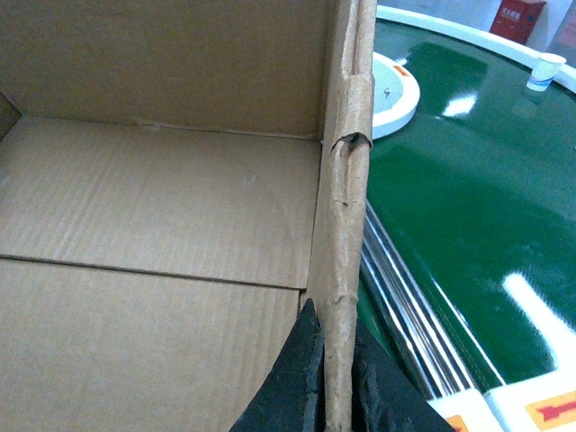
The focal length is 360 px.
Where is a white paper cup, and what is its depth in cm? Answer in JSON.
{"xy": [542, 69], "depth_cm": 101.2}
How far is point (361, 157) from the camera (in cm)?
9.3
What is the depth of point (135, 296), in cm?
25.7
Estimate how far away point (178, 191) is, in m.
0.30
